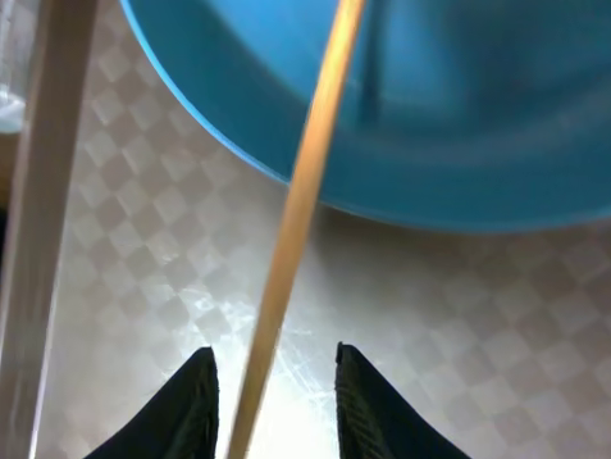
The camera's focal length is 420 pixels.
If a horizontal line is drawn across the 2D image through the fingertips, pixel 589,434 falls below it.
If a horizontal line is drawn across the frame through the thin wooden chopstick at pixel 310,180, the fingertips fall below it.
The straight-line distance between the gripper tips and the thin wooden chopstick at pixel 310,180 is 47 millimeters.
